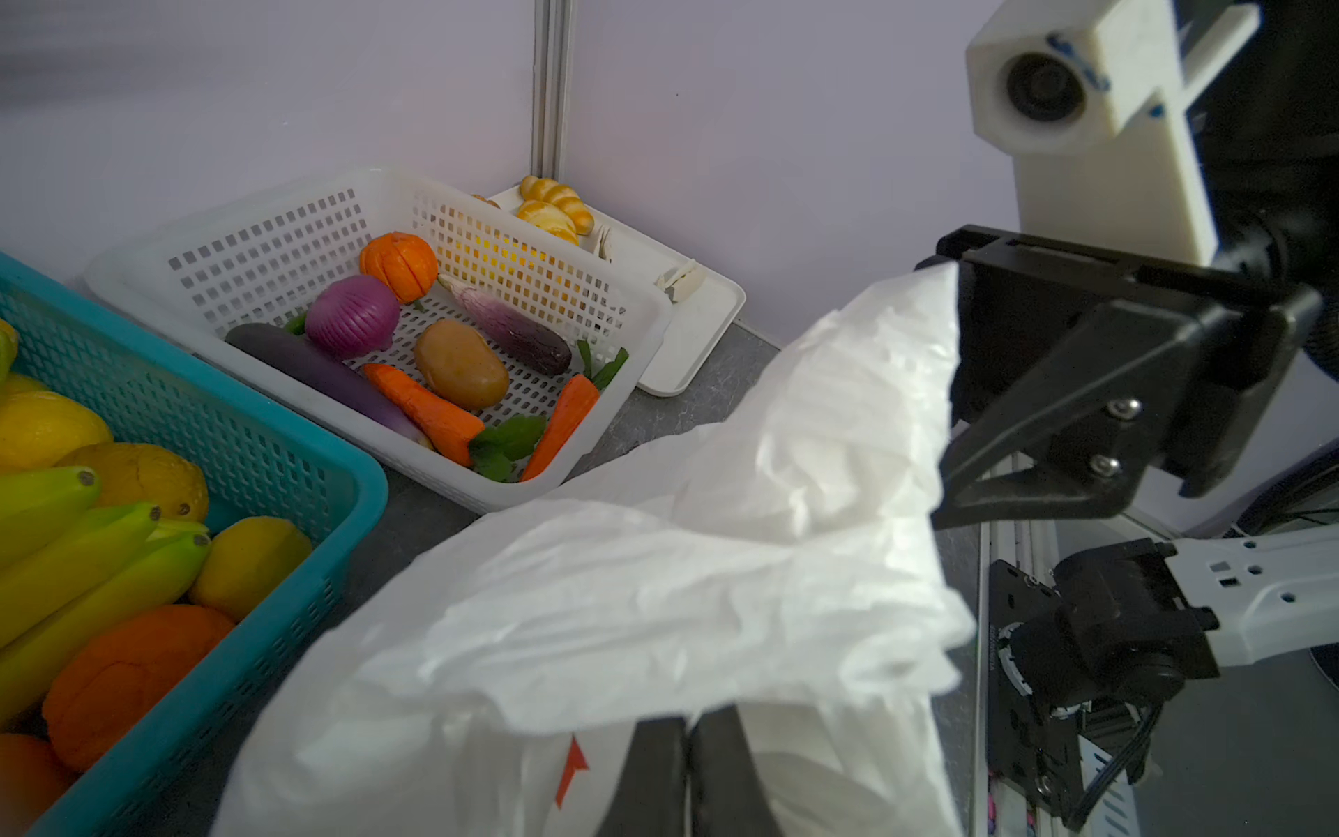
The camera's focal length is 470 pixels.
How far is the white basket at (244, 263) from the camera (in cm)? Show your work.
Real span: about 35.2 cm
Opposite edges: (219, 207), (608, 423)
Span in the image = sqrt((608 - 219)^2 + (423 - 207)^2) = 445 px
Depth = focal length * real span / span in the image = 470 * 35.2 / 445 = 37.2 cm
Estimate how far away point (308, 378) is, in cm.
36.2
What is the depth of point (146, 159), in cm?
35.9
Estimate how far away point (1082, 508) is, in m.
0.146
